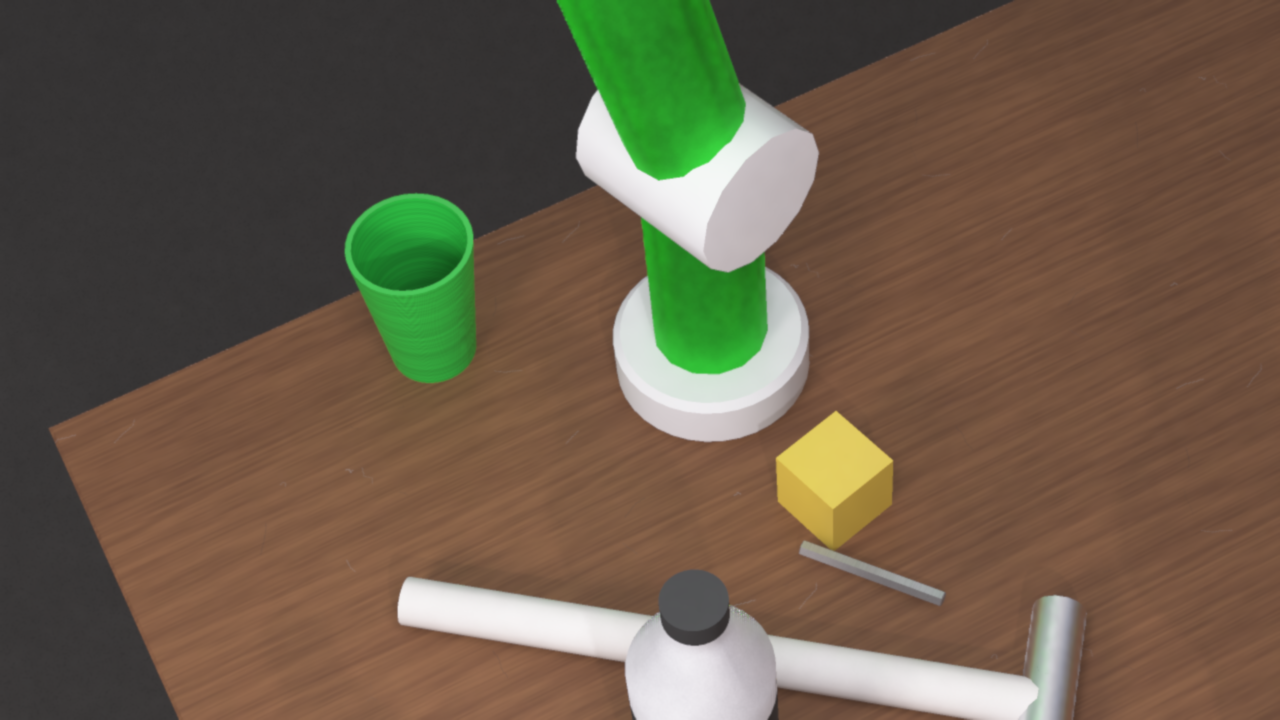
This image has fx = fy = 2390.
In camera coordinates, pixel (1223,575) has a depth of 1.2 m.
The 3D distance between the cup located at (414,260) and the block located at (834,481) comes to 0.3 m.
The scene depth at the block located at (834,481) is 1.2 m.
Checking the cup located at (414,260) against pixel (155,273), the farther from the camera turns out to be pixel (155,273).
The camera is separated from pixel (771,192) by 1.2 m.
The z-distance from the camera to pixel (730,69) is 1.1 m.
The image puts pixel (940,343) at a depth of 1.3 m.
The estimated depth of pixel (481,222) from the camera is 2.4 m.
